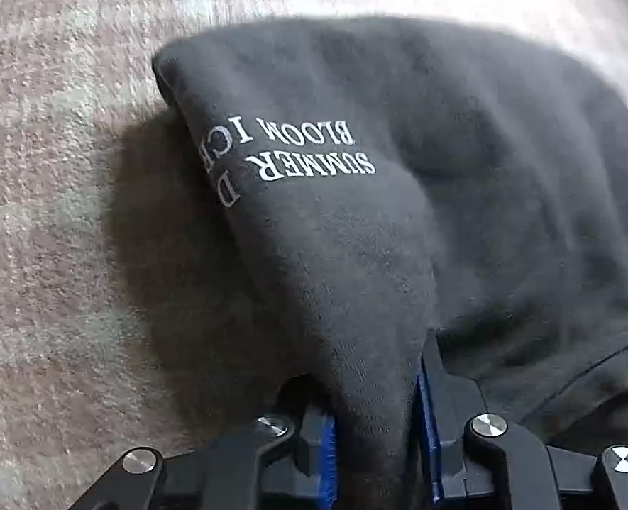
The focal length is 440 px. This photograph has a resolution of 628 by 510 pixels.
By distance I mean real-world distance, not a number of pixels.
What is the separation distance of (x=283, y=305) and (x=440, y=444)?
0.045m

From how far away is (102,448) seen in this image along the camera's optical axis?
0.130 m

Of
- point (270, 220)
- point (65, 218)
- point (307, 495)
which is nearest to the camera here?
point (307, 495)

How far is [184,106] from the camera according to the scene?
12.0 centimetres

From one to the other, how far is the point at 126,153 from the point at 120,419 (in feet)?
0.316

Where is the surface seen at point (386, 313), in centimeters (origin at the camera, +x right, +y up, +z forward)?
(1.7, -1.4, 10.2)

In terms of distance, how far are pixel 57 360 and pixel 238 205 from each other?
0.094 metres

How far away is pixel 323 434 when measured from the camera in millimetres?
81

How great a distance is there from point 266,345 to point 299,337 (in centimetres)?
6.3

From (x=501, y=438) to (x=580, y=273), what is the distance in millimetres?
102

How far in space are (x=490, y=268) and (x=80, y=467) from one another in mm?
160

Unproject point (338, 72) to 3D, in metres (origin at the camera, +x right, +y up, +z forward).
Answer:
(0.007, 0.062, 0.139)

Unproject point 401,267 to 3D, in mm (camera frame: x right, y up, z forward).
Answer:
(23, -3, 111)

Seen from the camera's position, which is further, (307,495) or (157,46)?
(157,46)

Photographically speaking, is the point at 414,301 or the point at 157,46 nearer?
the point at 414,301

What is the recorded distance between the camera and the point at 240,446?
0.074 metres

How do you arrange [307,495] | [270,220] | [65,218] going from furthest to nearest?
[65,218] → [270,220] → [307,495]

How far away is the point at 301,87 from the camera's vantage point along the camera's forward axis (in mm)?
131

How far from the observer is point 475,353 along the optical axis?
130mm

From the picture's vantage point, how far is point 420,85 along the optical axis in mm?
146

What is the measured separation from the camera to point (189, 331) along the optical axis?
0.148 meters

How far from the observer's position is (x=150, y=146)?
6.17 inches
